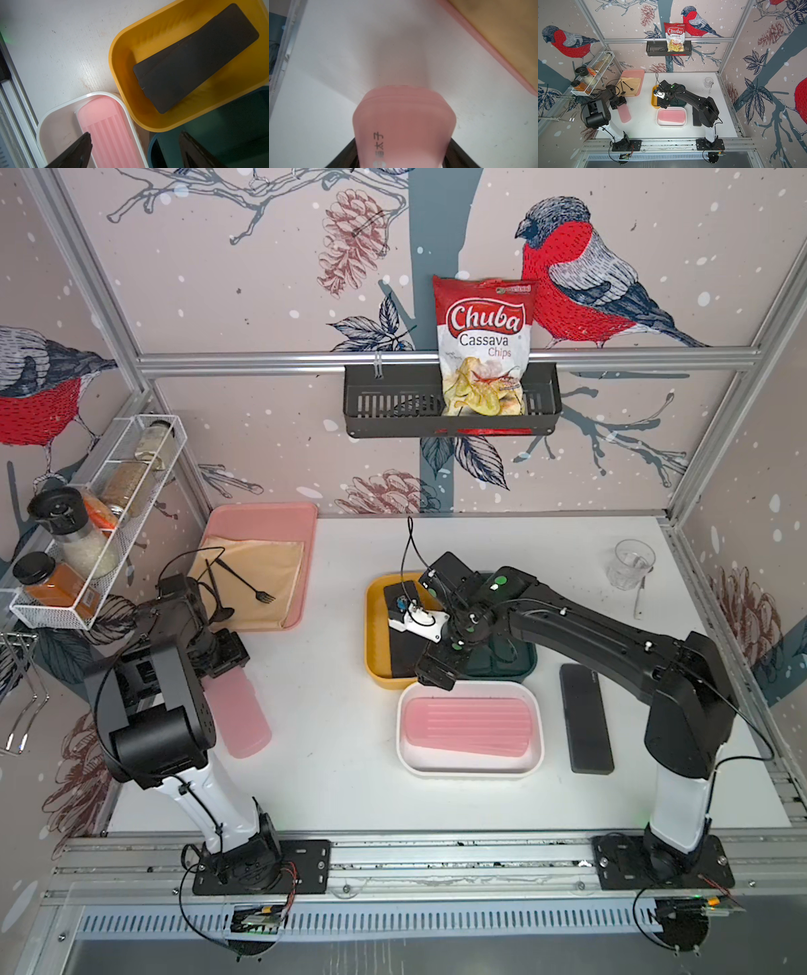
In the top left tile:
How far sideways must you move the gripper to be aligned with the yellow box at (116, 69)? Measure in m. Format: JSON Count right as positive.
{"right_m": -0.032}
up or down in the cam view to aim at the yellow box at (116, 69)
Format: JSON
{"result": "up"}
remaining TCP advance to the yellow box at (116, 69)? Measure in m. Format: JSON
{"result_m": 0.088}
